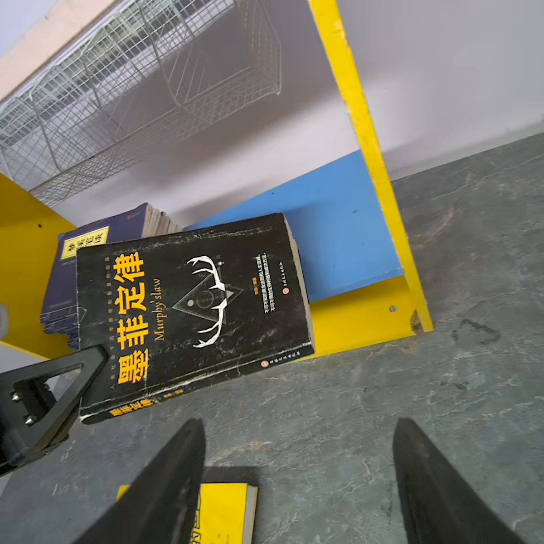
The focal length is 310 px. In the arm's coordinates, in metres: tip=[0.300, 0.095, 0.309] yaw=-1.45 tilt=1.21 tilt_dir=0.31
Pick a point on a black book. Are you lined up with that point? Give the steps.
Black book: pixel (197, 306)
Where the gripper would land if lowered vertically: (431, 504)
Gap right in the picture ≈ -0.150 m
Gap up in the picture ≈ 0.140 m
Picture right, in the arm's axes = (cos(yaw), sin(yaw)) = (cos(-1.45), sin(-1.45)) = (0.121, -0.993)
Picture up, in the arm's axes = (-sin(yaw), cos(yaw)) = (0.993, 0.121)
Move = gap right × picture right + gap up × picture up = -0.150 × (0.121, -0.993) + 0.140 × (0.993, 0.121) = (0.121, 0.166) m
Target = tip + move = (0.300, 0.095) + (0.121, 0.166) = (0.421, 0.261) m
Length of the move = √(0.121² + 0.166²) = 0.205 m
Lined up (within 0.02 m)? 0.205 ≥ 0.02, so no
